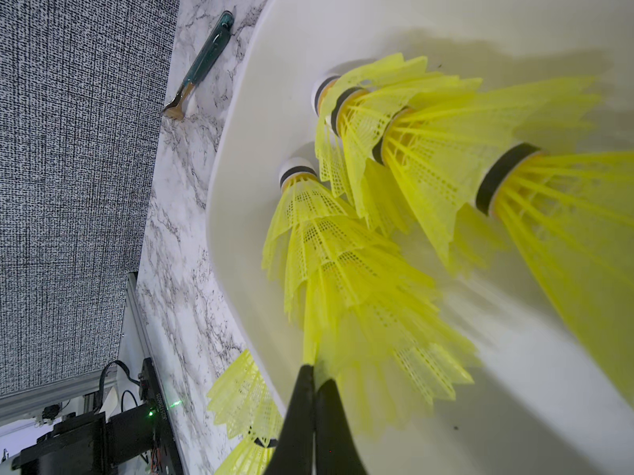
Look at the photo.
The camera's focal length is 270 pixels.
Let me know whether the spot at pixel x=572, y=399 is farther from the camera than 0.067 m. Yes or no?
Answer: yes
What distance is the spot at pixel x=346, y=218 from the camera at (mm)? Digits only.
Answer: 135
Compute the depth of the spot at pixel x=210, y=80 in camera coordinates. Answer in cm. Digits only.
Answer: 32.1
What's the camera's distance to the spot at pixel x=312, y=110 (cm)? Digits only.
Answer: 17.1
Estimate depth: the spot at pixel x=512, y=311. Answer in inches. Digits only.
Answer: 4.3
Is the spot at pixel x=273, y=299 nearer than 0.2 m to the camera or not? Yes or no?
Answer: yes
